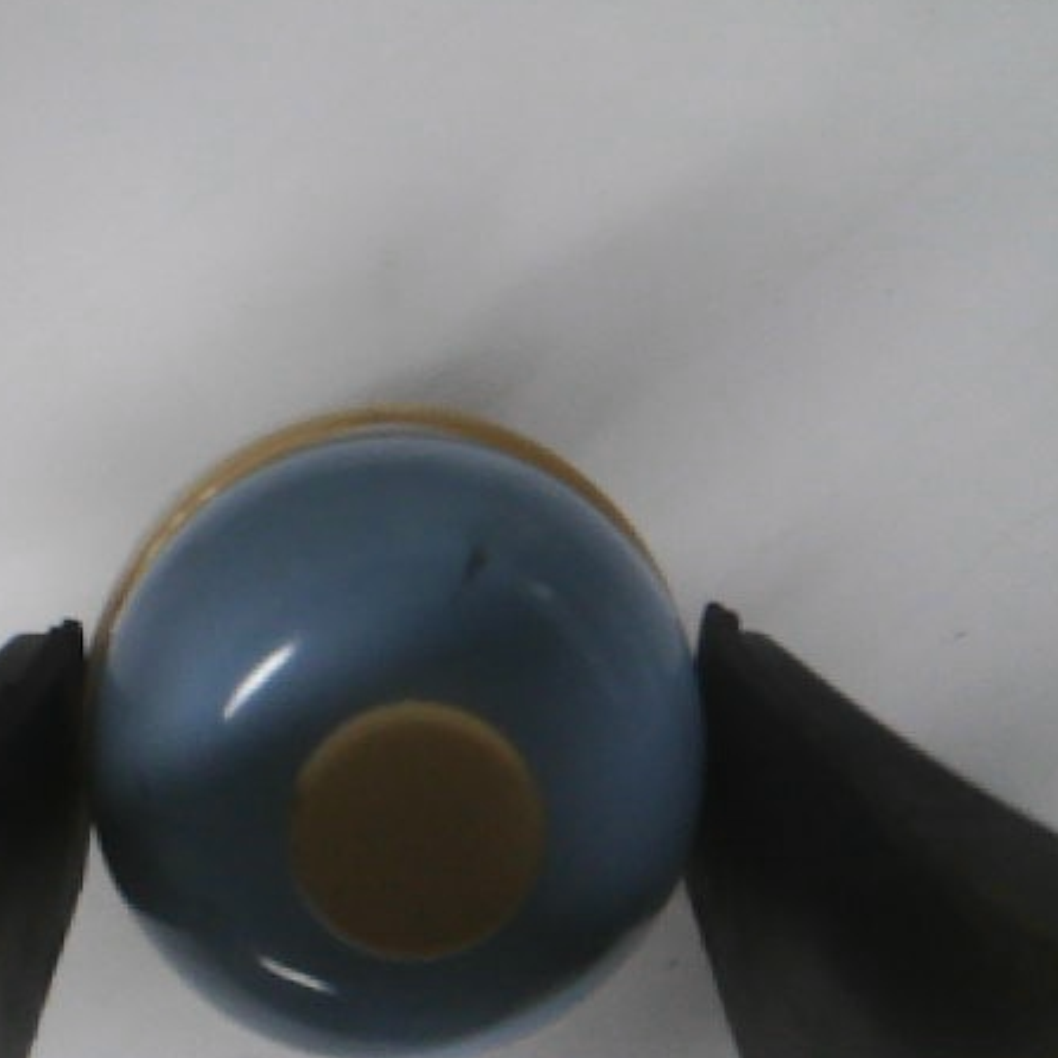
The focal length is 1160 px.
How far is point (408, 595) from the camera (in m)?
0.09
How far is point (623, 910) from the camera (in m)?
0.09
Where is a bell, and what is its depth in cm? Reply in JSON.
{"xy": [389, 734], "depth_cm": 8.6}
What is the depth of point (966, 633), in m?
0.18
